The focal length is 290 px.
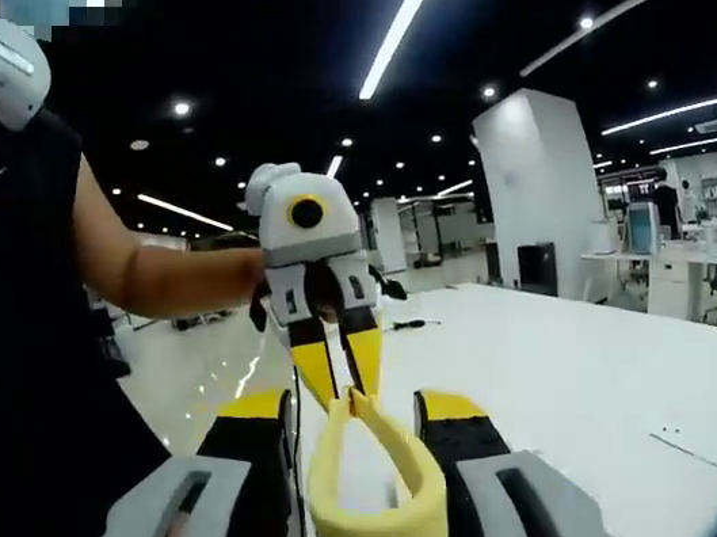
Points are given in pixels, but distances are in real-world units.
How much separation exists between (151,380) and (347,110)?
4115mm

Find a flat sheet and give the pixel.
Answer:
[691,442]

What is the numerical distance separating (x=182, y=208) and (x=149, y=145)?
2.36m

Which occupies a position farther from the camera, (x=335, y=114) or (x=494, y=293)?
(x=335, y=114)

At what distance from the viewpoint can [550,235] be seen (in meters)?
2.41

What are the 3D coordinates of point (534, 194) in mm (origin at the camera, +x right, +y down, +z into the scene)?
(1843, -766, 2517)

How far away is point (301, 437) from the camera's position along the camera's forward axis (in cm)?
54.3

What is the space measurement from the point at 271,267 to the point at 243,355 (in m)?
3.87

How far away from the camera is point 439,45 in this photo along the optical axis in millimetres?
1894

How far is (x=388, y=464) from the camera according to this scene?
42.7cm

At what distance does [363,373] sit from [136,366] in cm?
451.2

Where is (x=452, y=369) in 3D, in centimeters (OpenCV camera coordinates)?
(26.9, 29.0, 75.7)

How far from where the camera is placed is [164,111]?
2120mm

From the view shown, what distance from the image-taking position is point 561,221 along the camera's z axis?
2.28 metres

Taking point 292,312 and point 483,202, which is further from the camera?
point 483,202

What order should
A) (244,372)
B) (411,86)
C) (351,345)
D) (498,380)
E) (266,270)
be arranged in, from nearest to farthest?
(351,345), (266,270), (498,380), (411,86), (244,372)

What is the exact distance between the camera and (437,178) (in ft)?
17.80

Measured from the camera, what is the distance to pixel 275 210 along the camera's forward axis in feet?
0.67
